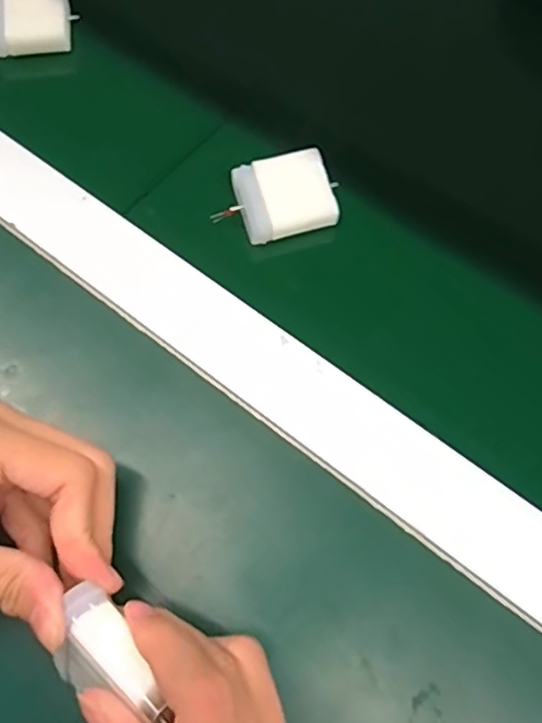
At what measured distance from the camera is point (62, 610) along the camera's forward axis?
215mm

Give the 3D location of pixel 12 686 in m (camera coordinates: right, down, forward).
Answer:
(-0.103, 0.127, 0.254)

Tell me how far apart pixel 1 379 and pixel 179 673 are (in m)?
0.168

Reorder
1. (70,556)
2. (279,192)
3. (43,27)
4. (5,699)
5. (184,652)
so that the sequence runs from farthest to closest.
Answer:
(43,27)
(279,192)
(5,699)
(70,556)
(184,652)

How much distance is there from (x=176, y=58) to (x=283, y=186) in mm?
947

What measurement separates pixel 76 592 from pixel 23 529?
5.3 centimetres

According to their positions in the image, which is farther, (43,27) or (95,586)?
(43,27)

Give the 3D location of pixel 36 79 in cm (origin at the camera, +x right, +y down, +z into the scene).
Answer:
(-14.9, -17.9, 37.5)

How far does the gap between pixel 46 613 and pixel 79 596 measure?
0.012 meters

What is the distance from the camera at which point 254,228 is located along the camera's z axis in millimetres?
318

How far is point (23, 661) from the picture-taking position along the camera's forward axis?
257mm

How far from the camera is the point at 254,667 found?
219mm

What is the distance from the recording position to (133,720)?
19.9 cm

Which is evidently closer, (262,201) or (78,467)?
(78,467)

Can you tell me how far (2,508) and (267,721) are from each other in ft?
0.441

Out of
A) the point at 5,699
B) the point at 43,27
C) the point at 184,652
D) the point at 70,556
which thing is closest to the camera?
the point at 184,652

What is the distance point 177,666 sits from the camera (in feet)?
0.627

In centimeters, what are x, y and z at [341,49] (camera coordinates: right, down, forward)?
(11.7, -51.8, 99.4)

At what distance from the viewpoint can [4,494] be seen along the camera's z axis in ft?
0.854

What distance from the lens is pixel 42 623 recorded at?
8.41 inches

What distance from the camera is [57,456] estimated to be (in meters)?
0.224

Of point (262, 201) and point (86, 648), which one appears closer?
point (86, 648)
